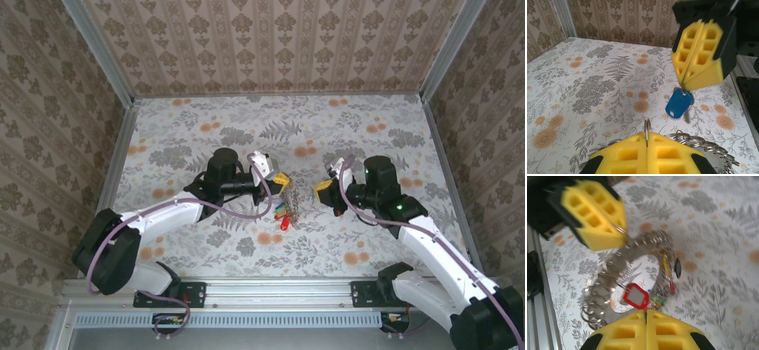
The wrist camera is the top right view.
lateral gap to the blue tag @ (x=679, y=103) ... right: 3.4 cm
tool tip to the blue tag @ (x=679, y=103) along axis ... 5.6 cm
